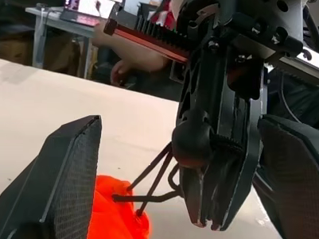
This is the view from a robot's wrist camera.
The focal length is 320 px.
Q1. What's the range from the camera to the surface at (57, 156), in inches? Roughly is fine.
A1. 3

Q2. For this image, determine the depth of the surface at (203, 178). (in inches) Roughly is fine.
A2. 5

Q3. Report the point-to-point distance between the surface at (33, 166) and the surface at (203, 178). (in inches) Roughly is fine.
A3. 3

